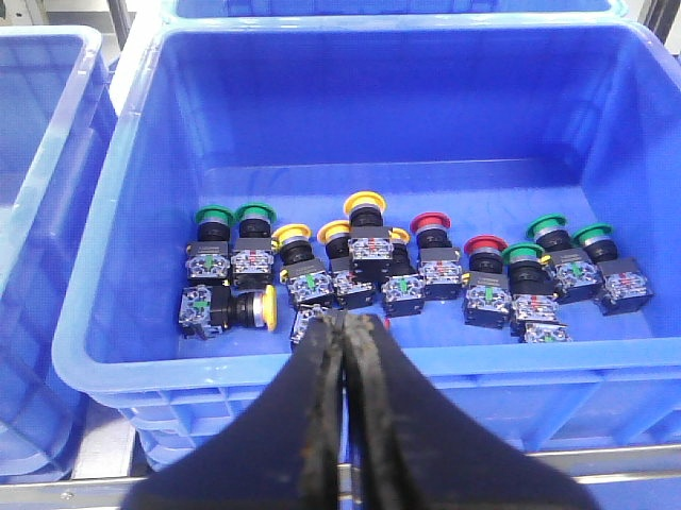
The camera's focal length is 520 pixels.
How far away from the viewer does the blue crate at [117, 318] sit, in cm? Looks like 30.6 cm.
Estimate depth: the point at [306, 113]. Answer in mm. Close to 510 mm.
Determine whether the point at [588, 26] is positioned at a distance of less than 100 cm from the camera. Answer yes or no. yes
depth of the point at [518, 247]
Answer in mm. About 464 mm.
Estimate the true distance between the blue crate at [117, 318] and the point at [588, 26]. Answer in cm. Around 44.3 cm.
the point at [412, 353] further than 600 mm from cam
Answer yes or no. no
